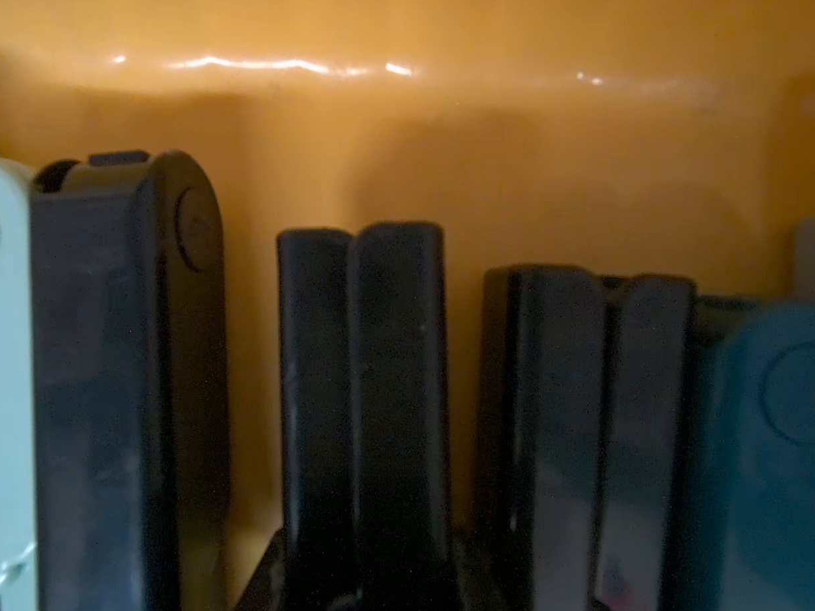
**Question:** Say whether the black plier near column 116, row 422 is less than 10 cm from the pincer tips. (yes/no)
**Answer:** Yes.

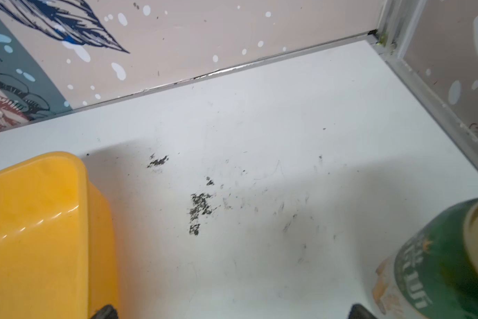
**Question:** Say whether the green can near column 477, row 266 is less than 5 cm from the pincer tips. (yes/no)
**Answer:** No.

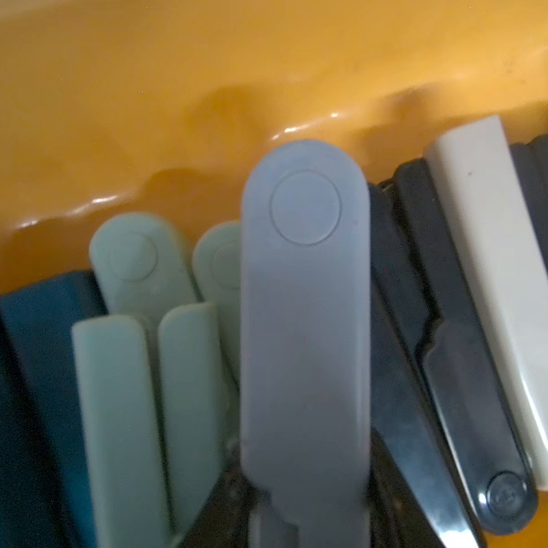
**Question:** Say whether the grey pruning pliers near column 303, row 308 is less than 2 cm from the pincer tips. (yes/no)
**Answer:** No.

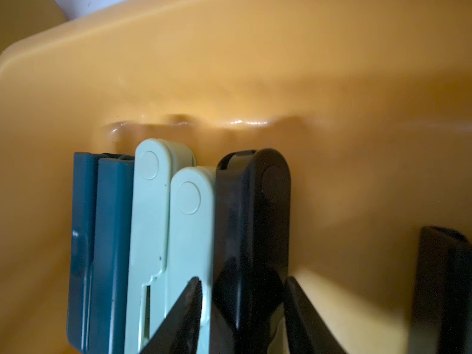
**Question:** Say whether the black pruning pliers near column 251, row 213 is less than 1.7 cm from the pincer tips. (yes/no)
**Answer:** No.

